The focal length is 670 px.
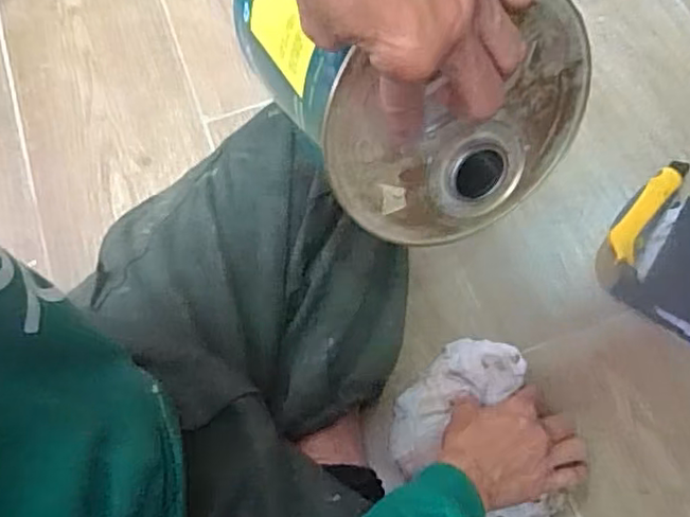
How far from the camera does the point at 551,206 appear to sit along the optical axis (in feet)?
2.404

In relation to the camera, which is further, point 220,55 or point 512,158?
point 220,55

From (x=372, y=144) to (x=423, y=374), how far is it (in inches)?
12.73

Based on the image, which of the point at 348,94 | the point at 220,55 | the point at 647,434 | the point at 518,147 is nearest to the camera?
the point at 348,94

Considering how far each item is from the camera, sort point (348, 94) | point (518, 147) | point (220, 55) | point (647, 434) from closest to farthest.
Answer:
point (348, 94) < point (518, 147) < point (647, 434) < point (220, 55)

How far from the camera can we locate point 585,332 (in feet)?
2.178

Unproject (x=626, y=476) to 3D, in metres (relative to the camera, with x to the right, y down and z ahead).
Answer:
(0.264, 0.204, 0.600)

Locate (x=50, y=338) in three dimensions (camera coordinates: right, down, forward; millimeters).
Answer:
(-161, 45, 379)

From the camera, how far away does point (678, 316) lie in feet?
2.104

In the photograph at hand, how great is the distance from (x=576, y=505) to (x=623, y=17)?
1.971ft

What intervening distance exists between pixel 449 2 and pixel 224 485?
13.24 inches

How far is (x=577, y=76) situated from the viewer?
0.393 m

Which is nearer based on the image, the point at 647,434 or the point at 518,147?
the point at 518,147

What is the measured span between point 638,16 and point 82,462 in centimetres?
81.2

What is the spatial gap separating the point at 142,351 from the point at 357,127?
263mm

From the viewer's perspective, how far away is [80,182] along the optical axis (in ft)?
2.622

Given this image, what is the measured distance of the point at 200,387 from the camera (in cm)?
50.2

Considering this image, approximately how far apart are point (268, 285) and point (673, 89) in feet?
1.800

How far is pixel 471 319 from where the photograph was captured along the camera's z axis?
68.4 centimetres

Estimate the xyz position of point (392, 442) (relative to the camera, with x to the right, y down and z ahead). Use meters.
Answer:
(0.046, 0.171, 0.611)

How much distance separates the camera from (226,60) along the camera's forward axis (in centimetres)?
84.8

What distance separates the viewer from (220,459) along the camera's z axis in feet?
1.533

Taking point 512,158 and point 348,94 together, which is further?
point 512,158
